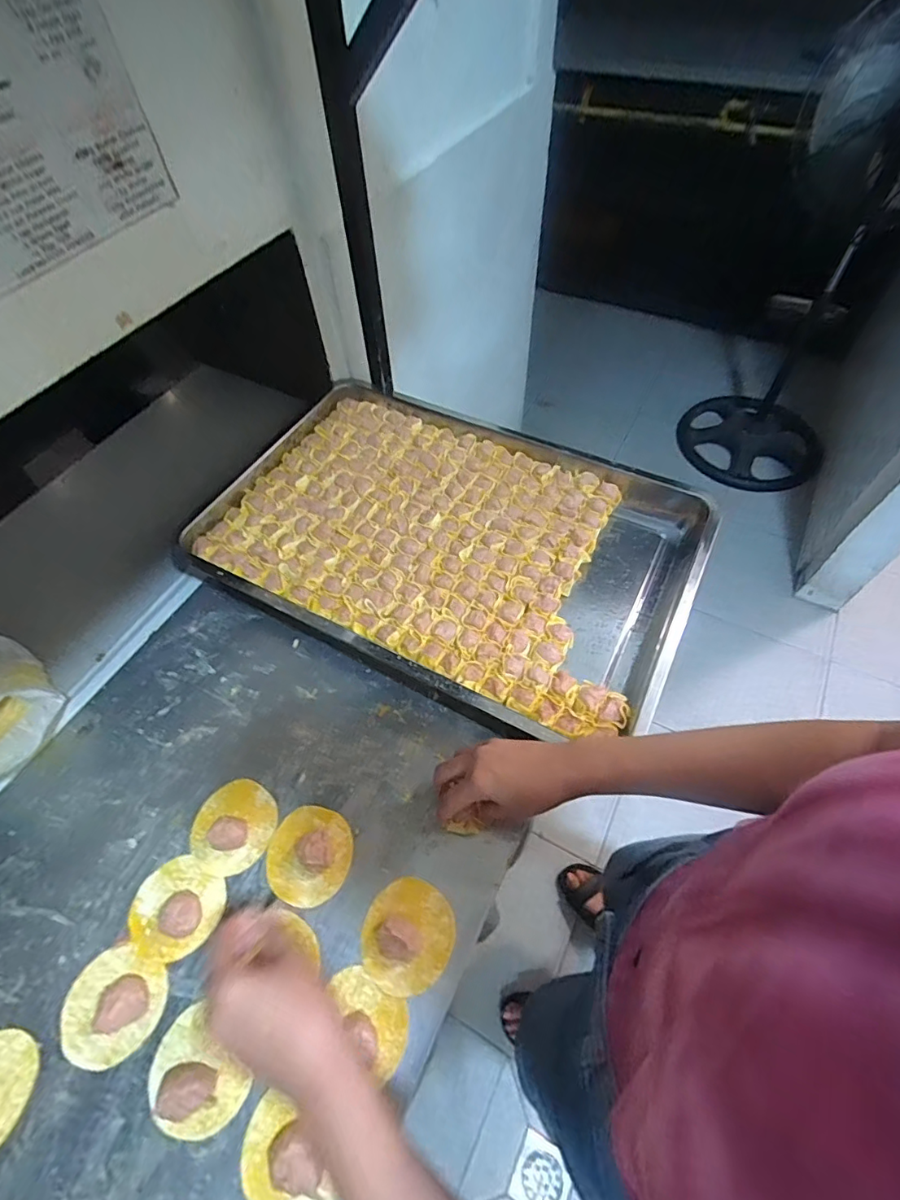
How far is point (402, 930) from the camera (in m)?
0.43
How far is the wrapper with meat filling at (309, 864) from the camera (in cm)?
47.7
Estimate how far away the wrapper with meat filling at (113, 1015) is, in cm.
41.9
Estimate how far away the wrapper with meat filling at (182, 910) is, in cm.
45.8
